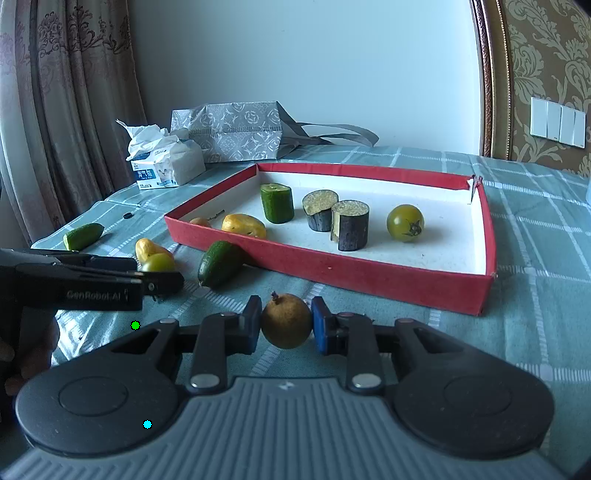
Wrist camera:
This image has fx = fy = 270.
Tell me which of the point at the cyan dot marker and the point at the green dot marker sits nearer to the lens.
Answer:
point at the cyan dot marker
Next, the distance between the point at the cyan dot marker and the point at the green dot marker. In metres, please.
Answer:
0.186
